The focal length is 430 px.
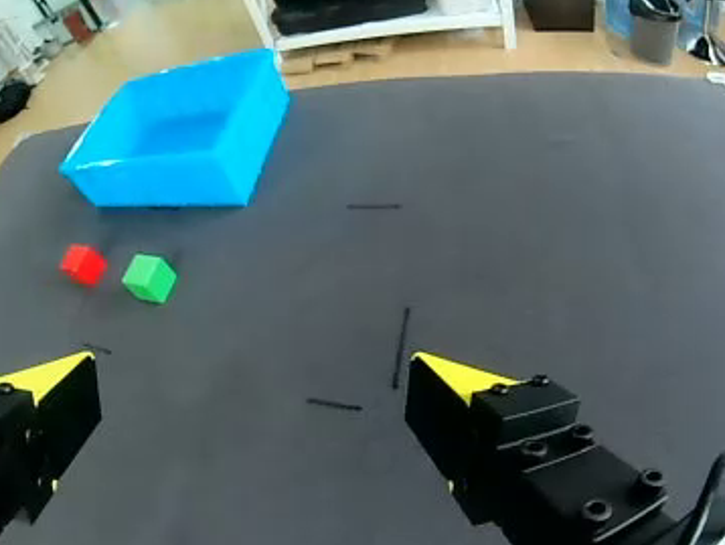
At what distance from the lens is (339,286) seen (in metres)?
0.32

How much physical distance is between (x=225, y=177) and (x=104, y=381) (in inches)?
8.21

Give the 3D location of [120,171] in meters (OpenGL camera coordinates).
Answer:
(-0.233, 0.096, -0.360)

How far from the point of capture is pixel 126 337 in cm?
33.1

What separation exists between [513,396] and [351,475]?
191 millimetres

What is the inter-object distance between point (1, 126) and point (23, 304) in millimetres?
3844

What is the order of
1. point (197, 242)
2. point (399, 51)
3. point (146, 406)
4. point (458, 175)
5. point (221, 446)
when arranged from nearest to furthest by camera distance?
1. point (221, 446)
2. point (146, 406)
3. point (458, 175)
4. point (197, 242)
5. point (399, 51)

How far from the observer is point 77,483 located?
0.837 ft

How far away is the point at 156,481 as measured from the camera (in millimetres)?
256

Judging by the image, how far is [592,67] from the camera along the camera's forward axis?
4.712 feet

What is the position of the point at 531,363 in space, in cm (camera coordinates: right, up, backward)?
(11.0, -6.0, -25.8)

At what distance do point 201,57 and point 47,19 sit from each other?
9.110 ft

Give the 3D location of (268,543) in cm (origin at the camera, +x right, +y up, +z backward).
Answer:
(-4.7, -17.1, -22.5)

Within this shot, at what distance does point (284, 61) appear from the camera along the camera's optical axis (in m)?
1.86

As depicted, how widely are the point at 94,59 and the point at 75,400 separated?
12.761ft

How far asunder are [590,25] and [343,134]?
1837mm

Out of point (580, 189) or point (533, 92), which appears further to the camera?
point (533, 92)

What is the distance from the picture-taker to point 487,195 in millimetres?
334

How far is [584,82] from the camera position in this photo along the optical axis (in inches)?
14.96

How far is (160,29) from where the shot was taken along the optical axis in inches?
106.36

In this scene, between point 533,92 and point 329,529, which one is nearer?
point 329,529

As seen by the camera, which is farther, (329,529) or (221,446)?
(221,446)

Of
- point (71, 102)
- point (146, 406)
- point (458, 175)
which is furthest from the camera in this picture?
point (71, 102)
